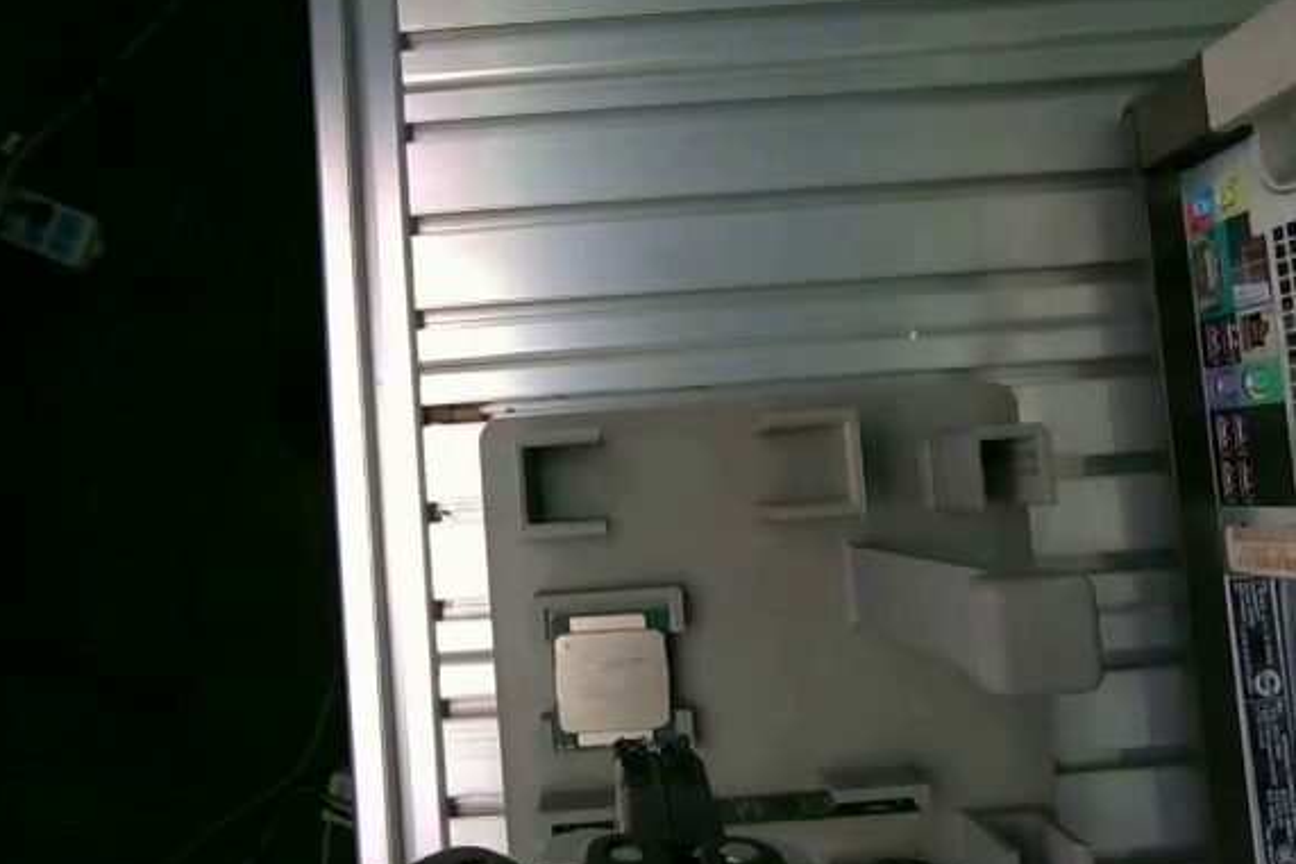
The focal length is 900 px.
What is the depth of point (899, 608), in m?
0.303
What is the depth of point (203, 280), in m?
1.200
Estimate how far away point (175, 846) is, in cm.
117.8
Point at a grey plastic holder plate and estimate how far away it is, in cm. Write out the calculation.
Position in the image: (729, 500)
Opposite edges: (739, 397), (780, 790)
Size in pixels = sqrt((780 - 739)**2 + (790 - 397)**2) = 395 px
Actual size ~ 15.7 cm
Distance = focal length * actual size / size in pixels = 900 * 15.7 / 395 = 35.8 cm
